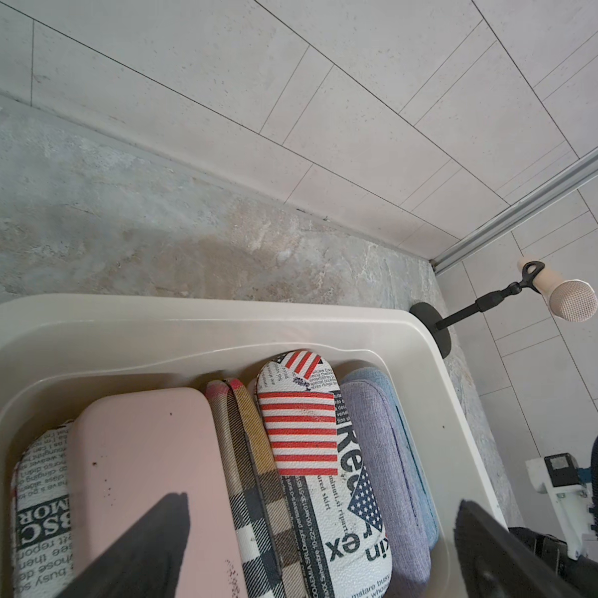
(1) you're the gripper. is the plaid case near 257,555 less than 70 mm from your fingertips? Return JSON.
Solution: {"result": false}
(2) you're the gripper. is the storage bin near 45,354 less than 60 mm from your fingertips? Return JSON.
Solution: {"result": false}
